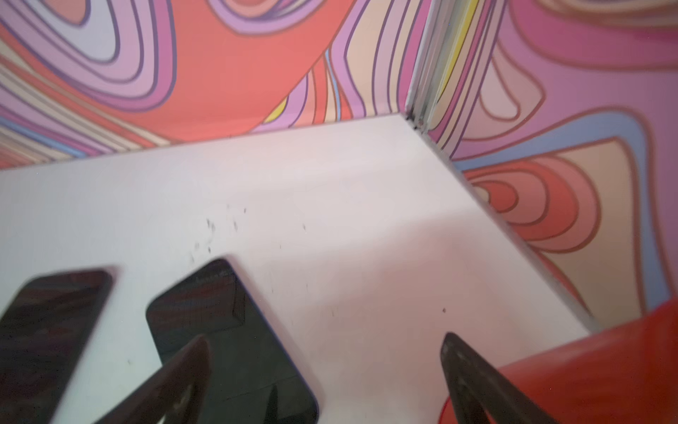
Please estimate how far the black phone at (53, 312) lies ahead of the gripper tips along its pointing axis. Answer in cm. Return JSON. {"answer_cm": 7.1}
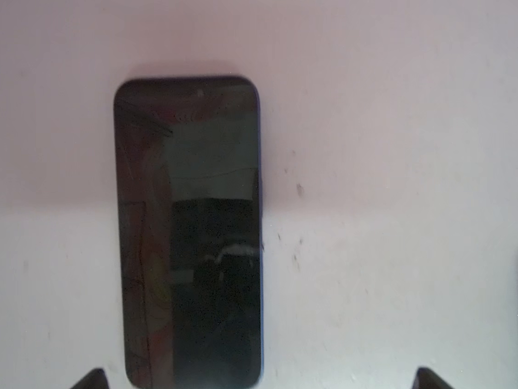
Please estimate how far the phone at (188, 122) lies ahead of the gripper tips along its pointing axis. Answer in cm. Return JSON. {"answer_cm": 8.7}
